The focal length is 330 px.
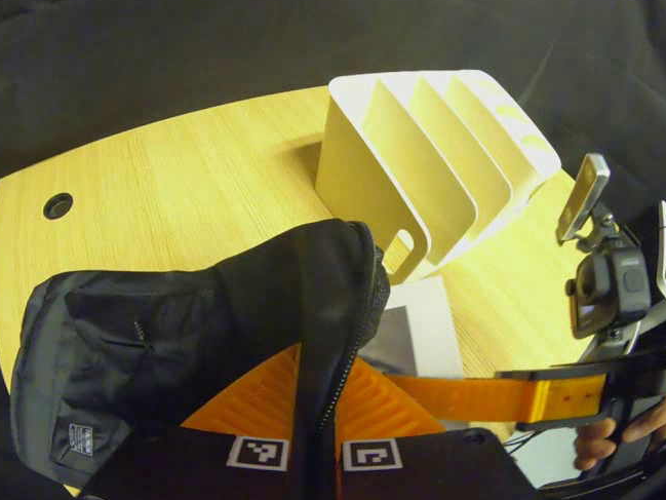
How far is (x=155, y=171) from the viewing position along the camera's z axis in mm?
469

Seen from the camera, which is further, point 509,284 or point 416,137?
point 509,284

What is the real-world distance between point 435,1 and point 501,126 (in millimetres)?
419

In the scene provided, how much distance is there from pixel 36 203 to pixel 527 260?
2.916 ft

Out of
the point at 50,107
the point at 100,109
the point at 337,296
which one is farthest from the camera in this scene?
the point at 100,109

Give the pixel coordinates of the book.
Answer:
(417, 337)

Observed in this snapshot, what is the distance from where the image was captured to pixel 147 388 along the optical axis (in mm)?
247

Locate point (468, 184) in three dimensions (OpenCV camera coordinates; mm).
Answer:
(196, -103, 436)

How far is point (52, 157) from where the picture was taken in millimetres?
426

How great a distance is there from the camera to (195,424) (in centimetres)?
8.1

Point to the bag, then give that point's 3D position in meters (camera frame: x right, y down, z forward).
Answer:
(140, 348), at (-0.182, 0.112, 0.264)

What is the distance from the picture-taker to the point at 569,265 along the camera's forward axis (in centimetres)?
56.8

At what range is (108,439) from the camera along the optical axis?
19.4cm

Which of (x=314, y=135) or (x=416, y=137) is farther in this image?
(x=314, y=135)

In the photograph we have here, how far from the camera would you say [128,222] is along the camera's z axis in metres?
0.415

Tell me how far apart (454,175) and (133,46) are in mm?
509

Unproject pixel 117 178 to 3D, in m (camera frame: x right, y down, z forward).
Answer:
(-0.355, -0.128, 0.445)

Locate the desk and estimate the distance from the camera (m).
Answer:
(170, 175), 0.472 m

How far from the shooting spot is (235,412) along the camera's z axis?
0.091m

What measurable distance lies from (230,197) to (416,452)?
471 millimetres
